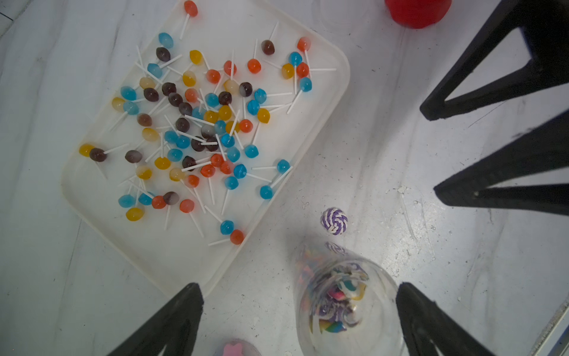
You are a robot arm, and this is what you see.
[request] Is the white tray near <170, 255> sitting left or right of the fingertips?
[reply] Left, I think.
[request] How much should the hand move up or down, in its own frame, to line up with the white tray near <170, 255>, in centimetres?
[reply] It's 8.0 cm down.
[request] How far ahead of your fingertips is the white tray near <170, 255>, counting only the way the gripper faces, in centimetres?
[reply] Close to 9.7 cm.
